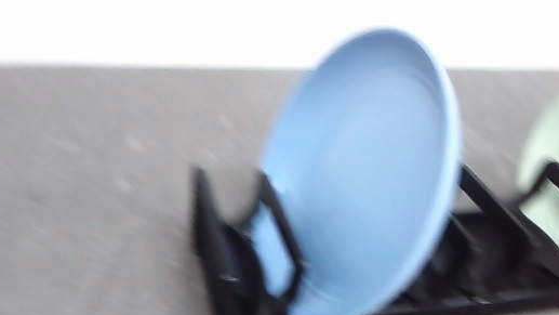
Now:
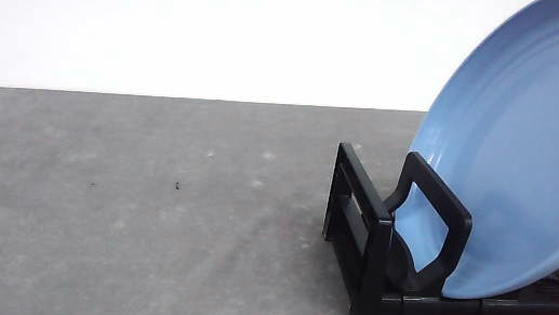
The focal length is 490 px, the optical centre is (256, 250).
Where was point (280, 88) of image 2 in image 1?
[142, 49]
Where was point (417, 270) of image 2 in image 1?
[269, 292]
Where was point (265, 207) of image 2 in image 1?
[133, 217]
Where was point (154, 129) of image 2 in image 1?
[2, 114]
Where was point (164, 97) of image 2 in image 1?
[11, 64]
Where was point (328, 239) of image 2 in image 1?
[196, 253]
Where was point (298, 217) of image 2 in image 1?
[167, 227]
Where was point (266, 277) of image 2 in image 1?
[136, 309]
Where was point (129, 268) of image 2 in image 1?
out of view
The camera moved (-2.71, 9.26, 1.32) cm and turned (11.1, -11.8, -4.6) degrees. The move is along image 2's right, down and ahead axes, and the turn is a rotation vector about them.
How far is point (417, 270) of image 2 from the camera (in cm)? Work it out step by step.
Same point in image 1: (269, 292)
Lens distortion: small
Corrected for the turn = (269, 292) rotated by (-11.1, 11.8, 4.6) degrees = (367, 398)
Disparity in y = 398 − 270 = 128 px
Pixels from centre = 398 − 250 = 148 px
Depth = (focal length × move down − pixels from centre × move ahead) ÷ disparity = (490 × 9.26 − 148 × 1.32) ÷ 128 = (4537.4 − 195.36) ÷ 128 = 4342.04 ÷ 128 = 33.9 cm
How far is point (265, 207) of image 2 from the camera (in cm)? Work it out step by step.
Same point in image 1: (133, 217)
Lens distortion: small
Corrected for the turn = (133, 217) rotated by (-11.1, 11.8, 4.6) degrees = (235, 307)
Disparity in y = 307 − 207 = 100 px
Pixels from centre = 307 − 250 = 57 px
Depth = (focal length × move down − pixels from centre × move ahead) ÷ disparity = (490 × 9.26 − 57 × 1.32) ÷ 100 = (4537.4 − 75.24) ÷ 100 = 4462.16 ÷ 100 = 44.6 cm
